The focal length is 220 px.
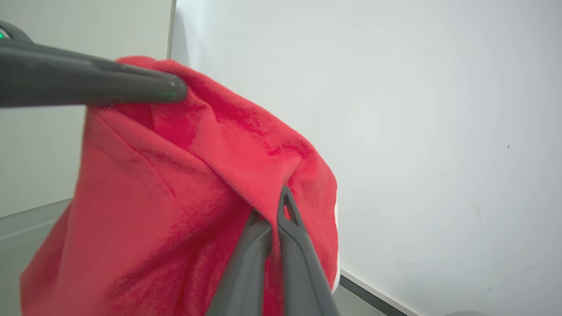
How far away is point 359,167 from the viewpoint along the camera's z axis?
0.665m

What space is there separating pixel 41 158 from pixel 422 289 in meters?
1.013

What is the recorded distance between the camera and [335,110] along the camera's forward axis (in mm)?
677

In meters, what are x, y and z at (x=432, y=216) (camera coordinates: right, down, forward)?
(0.404, 0.157, 0.576)

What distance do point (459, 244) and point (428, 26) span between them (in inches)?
21.50

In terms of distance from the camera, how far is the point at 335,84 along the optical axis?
2.181 ft

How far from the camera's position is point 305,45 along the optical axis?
697 mm

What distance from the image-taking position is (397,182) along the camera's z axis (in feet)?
2.009

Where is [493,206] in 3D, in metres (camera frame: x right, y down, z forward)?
(0.504, 0.113, 0.501)

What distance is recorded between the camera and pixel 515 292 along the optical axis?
492 millimetres

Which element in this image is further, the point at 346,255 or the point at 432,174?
the point at 346,255

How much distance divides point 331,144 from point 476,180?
0.373 metres

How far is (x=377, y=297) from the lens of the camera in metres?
0.683

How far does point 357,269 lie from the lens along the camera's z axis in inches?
28.16

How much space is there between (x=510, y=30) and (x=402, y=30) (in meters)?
0.215

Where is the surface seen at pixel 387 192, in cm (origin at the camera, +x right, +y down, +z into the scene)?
(30.3, 9.8, 63.0)

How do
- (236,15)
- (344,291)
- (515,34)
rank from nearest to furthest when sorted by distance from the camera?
1. (515,34)
2. (344,291)
3. (236,15)

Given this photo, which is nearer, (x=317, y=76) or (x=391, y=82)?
(x=391, y=82)

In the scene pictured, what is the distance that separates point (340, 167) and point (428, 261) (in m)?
0.365

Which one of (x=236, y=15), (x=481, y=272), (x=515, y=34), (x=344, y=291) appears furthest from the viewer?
(x=236, y=15)

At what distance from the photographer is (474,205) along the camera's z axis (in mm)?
521

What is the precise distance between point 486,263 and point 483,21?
0.568m

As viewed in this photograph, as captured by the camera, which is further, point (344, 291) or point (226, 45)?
point (226, 45)
